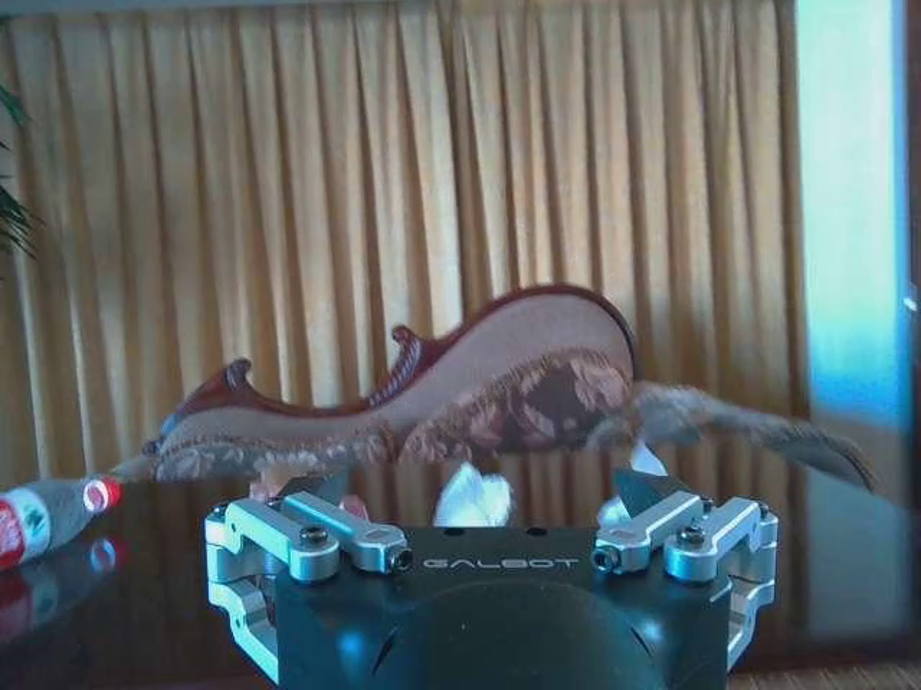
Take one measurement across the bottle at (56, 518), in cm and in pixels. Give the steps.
True size ~ 6.4 cm
Edge pixels: (39, 480), (67, 542)
Apparent size = sqrt((67 - 39)**2 + (542 - 480)**2) = 68 px
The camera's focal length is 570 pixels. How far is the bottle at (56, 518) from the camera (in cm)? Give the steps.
Distance = focal length * true size / apparent size = 570 * 6.4 / 68 = 53.6 cm
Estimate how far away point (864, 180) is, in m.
1.786
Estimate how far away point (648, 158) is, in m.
2.489
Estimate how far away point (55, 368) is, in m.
2.396
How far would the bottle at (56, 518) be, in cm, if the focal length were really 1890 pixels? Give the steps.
Distance = focal length * true size / apparent size = 1890 * 6.4 / 68 = 177.9 cm
